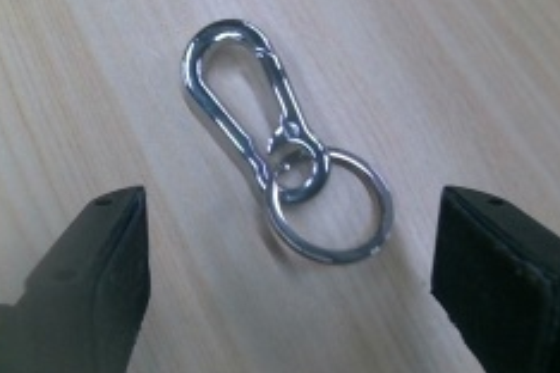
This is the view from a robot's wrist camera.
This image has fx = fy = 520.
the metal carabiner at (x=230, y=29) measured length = 5.0 centimetres
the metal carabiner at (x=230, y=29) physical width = 1.9 centimetres
